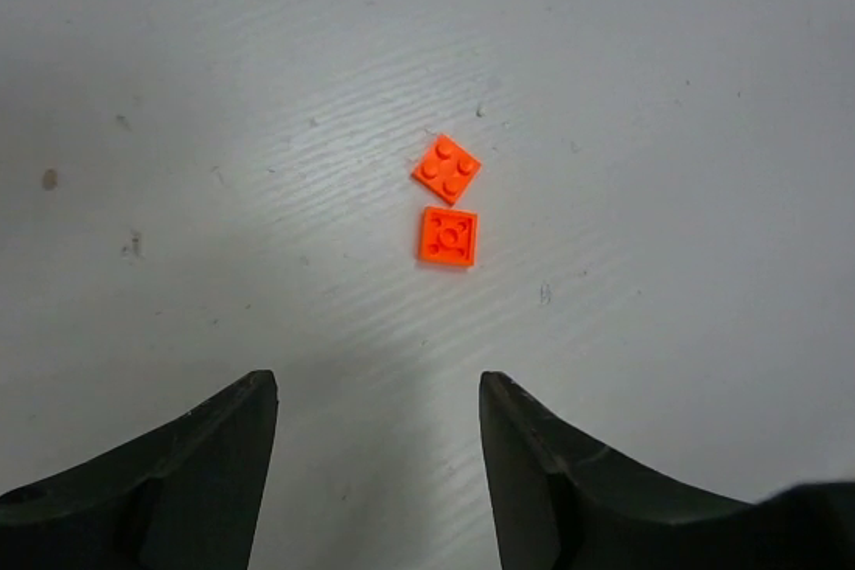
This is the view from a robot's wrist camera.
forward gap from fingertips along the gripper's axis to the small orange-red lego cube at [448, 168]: 6.9 centimeters
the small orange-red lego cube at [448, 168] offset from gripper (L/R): right: 1.8 centimeters
